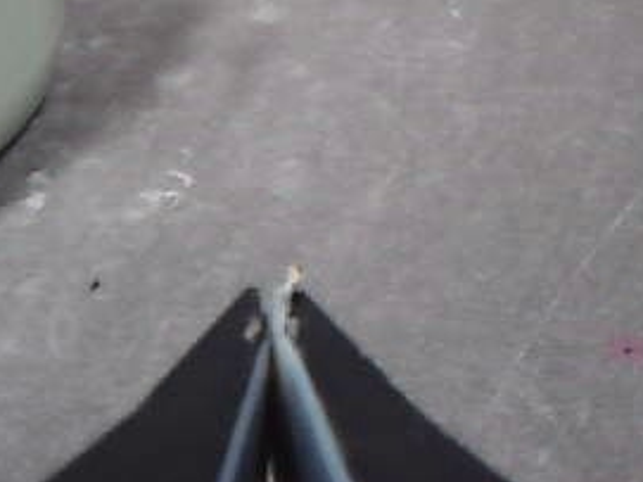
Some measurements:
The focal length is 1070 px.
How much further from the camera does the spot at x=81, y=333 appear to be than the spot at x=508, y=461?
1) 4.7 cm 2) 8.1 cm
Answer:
1
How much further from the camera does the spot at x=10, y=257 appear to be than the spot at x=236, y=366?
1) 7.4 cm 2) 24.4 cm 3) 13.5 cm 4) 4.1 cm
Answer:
2
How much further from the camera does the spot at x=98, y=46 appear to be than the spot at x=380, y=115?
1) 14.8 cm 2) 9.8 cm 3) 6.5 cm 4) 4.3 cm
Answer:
3
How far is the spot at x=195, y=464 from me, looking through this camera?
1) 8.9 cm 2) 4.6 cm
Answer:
1
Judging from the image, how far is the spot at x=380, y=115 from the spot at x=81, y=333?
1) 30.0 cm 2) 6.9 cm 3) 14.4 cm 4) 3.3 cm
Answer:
3
